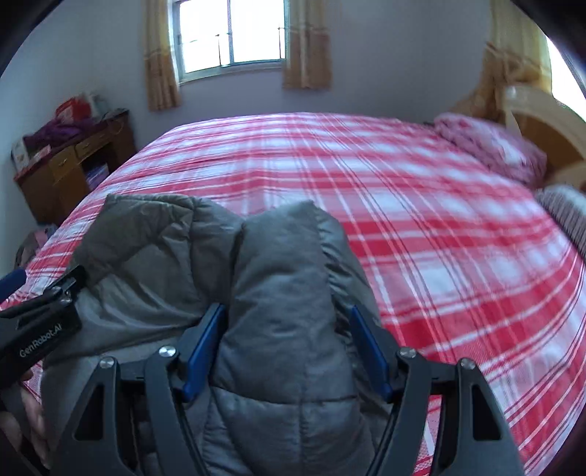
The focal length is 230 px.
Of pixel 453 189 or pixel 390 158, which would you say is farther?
pixel 390 158

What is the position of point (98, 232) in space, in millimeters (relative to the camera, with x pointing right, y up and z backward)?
(-140, 14, -124)

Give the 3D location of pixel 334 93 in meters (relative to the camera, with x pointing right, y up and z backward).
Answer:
(0.417, 1.366, -1.574)

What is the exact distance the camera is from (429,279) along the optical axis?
24.0 centimetres

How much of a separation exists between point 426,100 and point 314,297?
2413 millimetres

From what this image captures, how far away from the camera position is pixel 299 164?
1.594 ft

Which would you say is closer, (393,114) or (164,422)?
(164,422)

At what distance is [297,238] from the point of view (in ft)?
0.39

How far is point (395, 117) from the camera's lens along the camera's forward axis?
1.67 m

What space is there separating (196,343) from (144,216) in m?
0.09

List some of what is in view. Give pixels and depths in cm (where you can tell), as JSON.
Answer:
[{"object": "grey padded jacket", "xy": [278, 293], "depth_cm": 10.7}, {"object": "window", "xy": [230, 33]}, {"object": "pink pillow", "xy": [491, 146]}, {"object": "headboard", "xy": [541, 121]}, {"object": "striped pillow", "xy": [567, 212]}]

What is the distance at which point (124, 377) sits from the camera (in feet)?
0.18

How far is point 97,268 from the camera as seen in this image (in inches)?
4.84

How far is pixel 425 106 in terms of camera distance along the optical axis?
5.022ft

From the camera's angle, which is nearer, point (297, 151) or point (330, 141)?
point (297, 151)

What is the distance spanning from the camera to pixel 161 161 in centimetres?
59.2

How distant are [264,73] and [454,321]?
2076 mm

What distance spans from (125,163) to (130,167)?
116 millimetres
